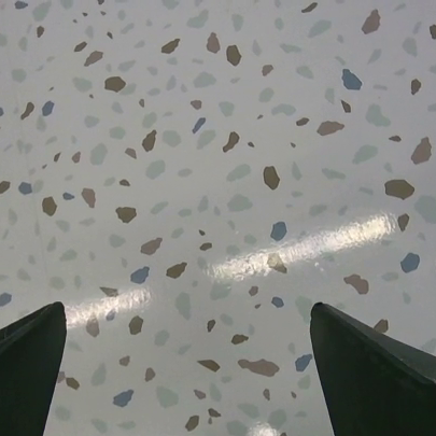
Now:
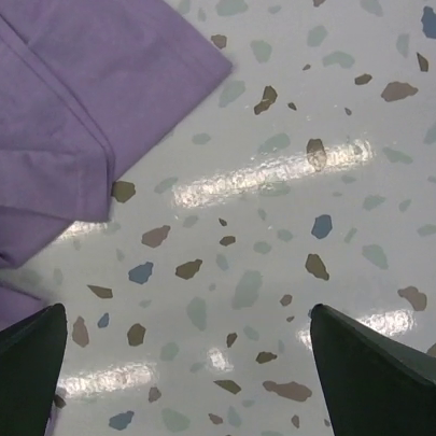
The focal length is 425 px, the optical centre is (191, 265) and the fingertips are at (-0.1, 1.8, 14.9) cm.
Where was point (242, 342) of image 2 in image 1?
[220, 327]
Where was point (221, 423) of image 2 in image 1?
[204, 398]
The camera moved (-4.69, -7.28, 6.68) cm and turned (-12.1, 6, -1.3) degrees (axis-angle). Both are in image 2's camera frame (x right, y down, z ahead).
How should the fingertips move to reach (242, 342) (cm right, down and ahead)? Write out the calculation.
Same point in image 1: (220, 327)
Lens distortion: small
Without the rotation = (220, 327) rotated by (12.1, -6, 1.3) degrees = (175, 237)
Disparity in y = 237 - 342 = -105 px
Pixels from centre = 237 - 265 = -28 px
Depth = (focal length * move down - pixels from centre * move ahead) / disparity = (425 * (-7.28) - (-28) * 6.68) / (-105) = (-3094 - (-187.04)) / (-105) = -2906.96 / (-105) = 27.7 cm
Right of the camera = (x - centre x) * depth / focal length = (242 - 191) * 27.7 / 425 = 3.3 cm
Down from the camera = (y - centre y) * depth / focal length = (342 - 265) * 27.7 / 425 = 5.0 cm
From the fingertips = (right, down, depth) - fingertips = (3.3, 5.0, 27.7) - (-0.1, 1.8, 14.9) = (3.4, 3.2, 12.8) cm
Between the fingers? no
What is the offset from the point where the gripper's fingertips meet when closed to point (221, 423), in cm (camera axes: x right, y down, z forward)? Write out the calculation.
Same point in image 1: (204, 398)
Lens distortion: small
Without the rotation = (204, 398) rotated by (12.1, -6, 1.3) degrees = (158, 304)
Disparity in y = 304 - 423 = -119 px
Pixels from centre = 304 - 265 = 39 px
Depth = (focal length * move down - pixels from centre * move ahead) / disparity = (425 * (-7.28) - 39 * 6.68) / (-119) = (-3094 - 260.52) / (-119) = -3354.52 / (-119) = 28.2 cm
Right of the camera = (x - centre x) * depth / focal length = (221 - 191) * 28.2 / 425 = 2.0 cm
Down from the camera = (y - centre y) * depth / focal length = (423 - 265) * 28.2 / 425 = 10.5 cm
From the fingertips = (right, down, depth) - fingertips = (2.0, 10.5, 28.2) - (-0.1, 1.8, 14.9) = (2.1, 8.7, 13.3) cm
Between the fingers? no
